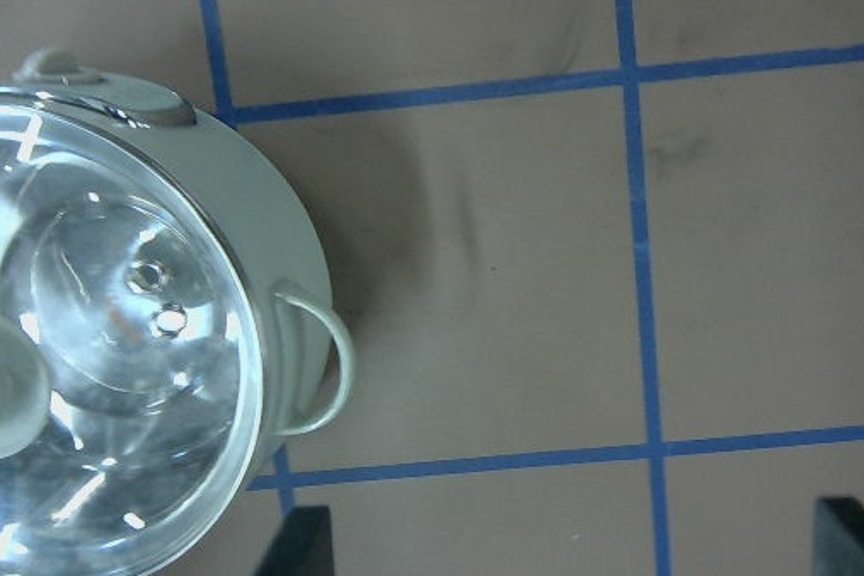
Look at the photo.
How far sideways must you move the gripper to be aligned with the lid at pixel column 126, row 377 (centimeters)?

22.4 centimeters left.

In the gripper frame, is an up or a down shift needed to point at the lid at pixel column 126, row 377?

It's down in the gripper's frame.

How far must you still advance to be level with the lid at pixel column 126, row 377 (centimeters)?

About 27.4 centimeters along the axis.

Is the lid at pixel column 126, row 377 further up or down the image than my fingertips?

In the image, the lid at pixel column 126, row 377 appears further up.

